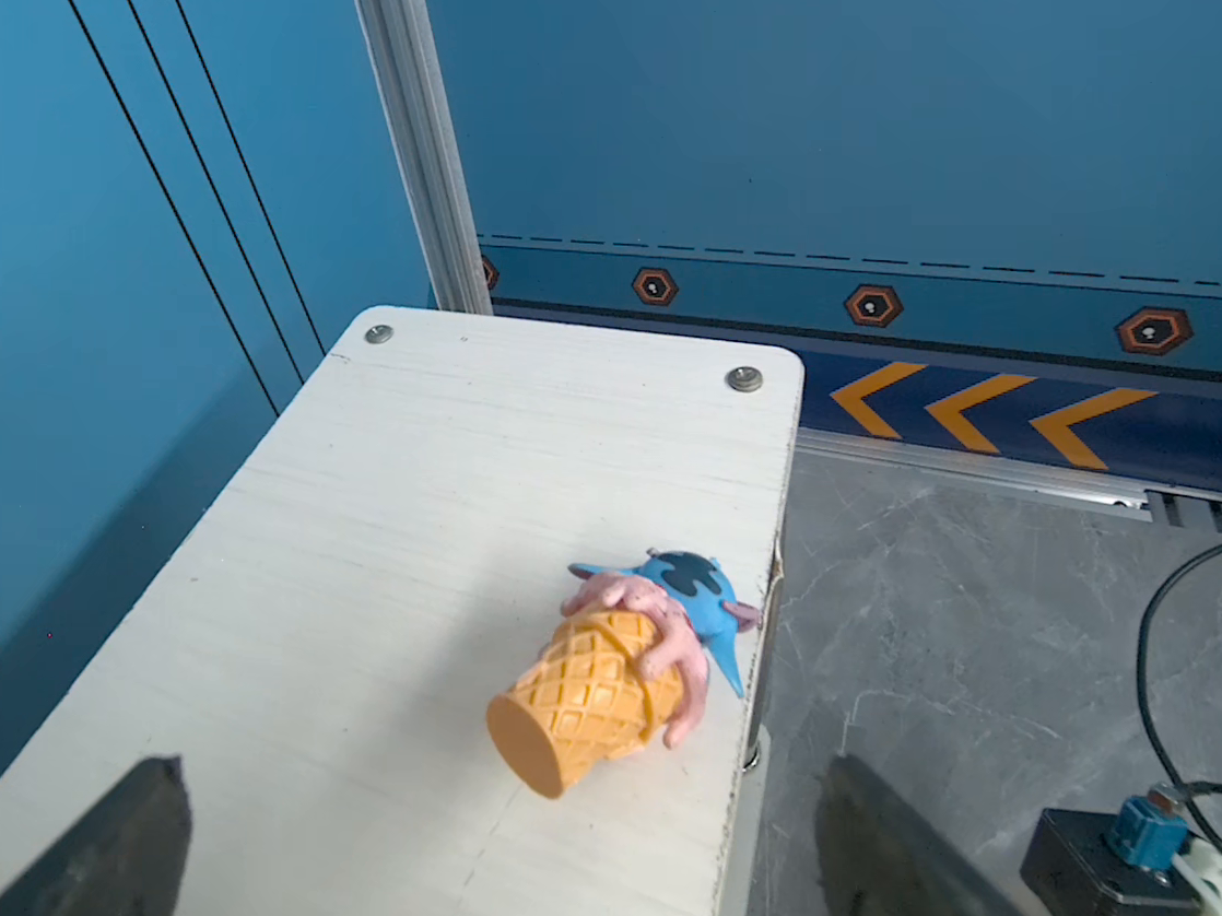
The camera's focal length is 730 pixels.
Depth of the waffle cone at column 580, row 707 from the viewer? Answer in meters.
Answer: 0.152 m.
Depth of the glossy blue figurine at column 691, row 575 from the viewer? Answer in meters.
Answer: 0.182 m.
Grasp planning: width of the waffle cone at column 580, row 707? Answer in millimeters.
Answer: 29 mm.
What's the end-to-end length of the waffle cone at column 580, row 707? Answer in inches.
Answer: 1.6 in.
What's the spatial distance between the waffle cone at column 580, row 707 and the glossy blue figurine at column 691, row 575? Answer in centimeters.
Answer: 4.6 cm.
